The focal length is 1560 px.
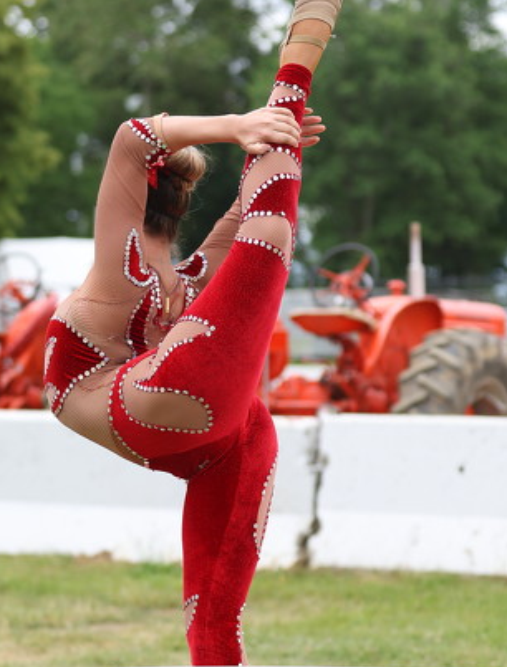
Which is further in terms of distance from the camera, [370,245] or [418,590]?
[370,245]

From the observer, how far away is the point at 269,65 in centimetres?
6295

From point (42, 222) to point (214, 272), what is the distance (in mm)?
60032

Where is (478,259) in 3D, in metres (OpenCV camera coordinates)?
(9.68, -3.21, 67.57)

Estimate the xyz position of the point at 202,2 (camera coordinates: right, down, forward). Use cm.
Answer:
(-213, -1396, 6648)

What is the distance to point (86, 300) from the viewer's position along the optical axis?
3897 mm

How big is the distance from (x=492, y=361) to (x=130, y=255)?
27.0 ft

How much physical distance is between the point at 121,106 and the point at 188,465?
6419cm

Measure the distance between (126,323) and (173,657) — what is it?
322cm

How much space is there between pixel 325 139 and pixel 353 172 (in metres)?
1.98

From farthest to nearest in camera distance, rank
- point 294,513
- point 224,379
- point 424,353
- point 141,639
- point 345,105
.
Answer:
point 345,105, point 424,353, point 294,513, point 141,639, point 224,379

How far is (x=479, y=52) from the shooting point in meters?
67.4

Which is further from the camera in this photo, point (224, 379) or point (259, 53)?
point (259, 53)

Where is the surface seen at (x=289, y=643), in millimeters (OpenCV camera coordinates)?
(162, 1412, 7087)

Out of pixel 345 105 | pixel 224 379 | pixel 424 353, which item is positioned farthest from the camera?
pixel 345 105

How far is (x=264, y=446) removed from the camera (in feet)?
13.2

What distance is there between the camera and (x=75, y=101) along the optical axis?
61.9 meters

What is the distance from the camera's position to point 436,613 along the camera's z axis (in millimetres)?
7626

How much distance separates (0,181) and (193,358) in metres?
44.2

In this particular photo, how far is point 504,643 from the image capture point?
6.98 m

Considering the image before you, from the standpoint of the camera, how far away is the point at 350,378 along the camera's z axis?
39.2 feet

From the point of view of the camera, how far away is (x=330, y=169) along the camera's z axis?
60.5 metres

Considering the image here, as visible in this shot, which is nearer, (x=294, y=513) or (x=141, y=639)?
(x=141, y=639)
